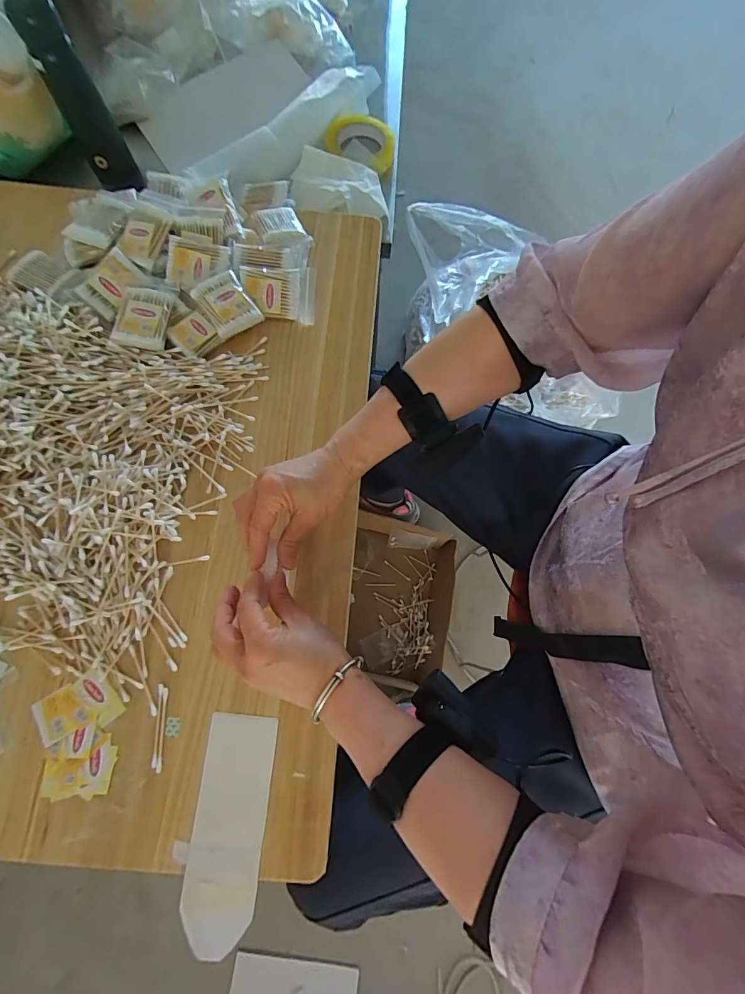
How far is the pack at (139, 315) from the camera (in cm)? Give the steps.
Edges: (150, 288), (135, 347)
Physical size ≈ 7.3 cm
Apparent size = √((150 - 135)² + (347 - 288)²) = 61 px
Focal length ≈ 430 px
Depth = focal length × physical size / apparent size = 430 × 7.3 / 61 = 51.5 cm
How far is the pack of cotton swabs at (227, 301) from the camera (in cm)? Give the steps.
Edges: (207, 278), (244, 331)
Physical size ≈ 8.0 cm
Apparent size = √((244 - 207)² + (331 - 278)²) = 65 px
Depth = focal length × physical size / apparent size = 430 × 8.0 / 65 = 52.9 cm
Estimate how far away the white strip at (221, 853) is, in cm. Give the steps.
Edges: (237, 714), (204, 962)
Physical size ≈ 23.1 cm
Apparent size = √((237 - 204)² + (962 - 714)²) = 250 px
Depth = focal length × physical size / apparent size = 430 × 23.1 / 250 = 39.7 cm
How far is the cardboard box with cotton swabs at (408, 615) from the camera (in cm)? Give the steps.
Edges: (409, 525), (392, 694)
Physical size ≈ 36.3 cm
Apparent size = √((409 - 392)² + (694 - 525)²) = 170 px
Depth = focal length × physical size / apparent size = 430 × 36.3 / 170 = 91.8 cm
